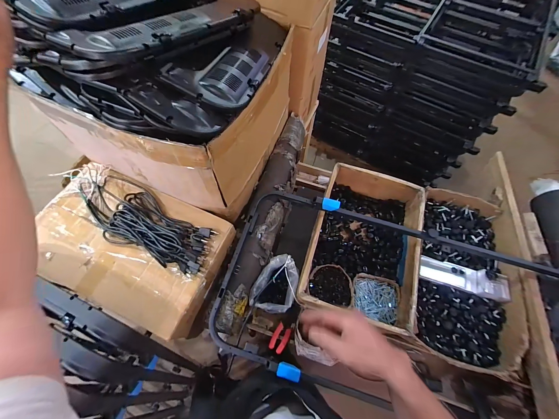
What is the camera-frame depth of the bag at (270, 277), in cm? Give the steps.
Opposite edges: (277, 255), (277, 313)
Actual span across the view ≈ 19.3 cm
Span in the image = 313 − 255 = 58 px
Focal length ≈ 240 px
Depth = focal length × actual span ÷ span in the image = 240 × 19.3 ÷ 58 = 79.9 cm
